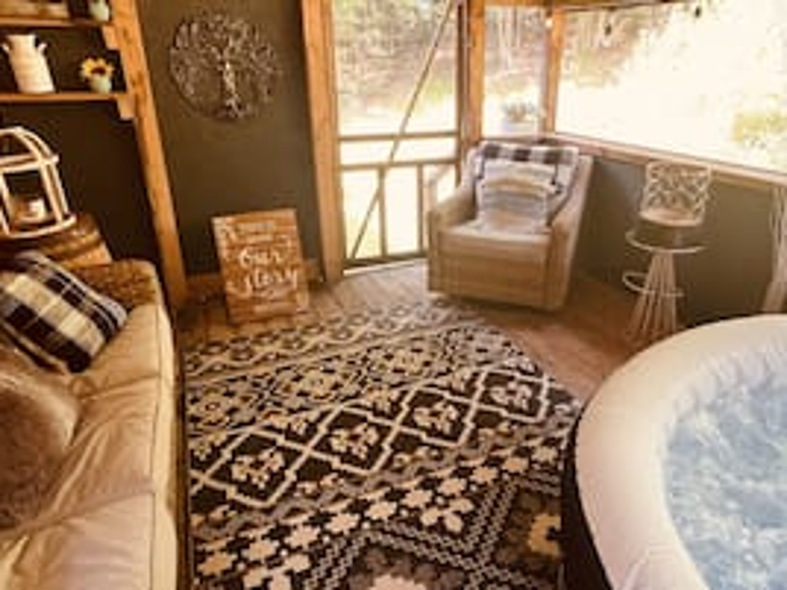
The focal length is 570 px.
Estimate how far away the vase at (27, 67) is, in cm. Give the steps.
Edge pixels: (27, 33), (27, 93)
Actual size ≈ 26.6 cm
Apparent size = 93 − 33 = 60 px
Depth = focal length × actual size ÷ apparent size = 570 × 26.6 ÷ 60 = 252.7 cm
